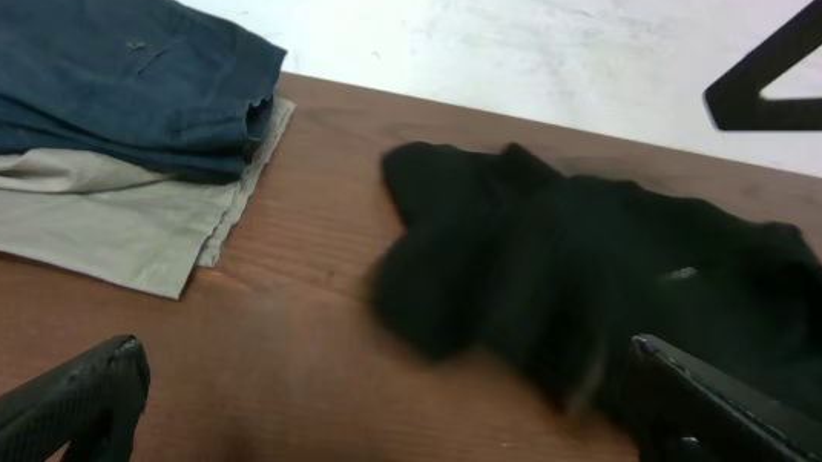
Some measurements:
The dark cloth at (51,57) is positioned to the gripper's left.
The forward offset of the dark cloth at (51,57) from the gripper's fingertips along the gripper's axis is 26.3 centimetres.
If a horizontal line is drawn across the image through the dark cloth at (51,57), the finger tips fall below it.
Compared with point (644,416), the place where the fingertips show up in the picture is higher.
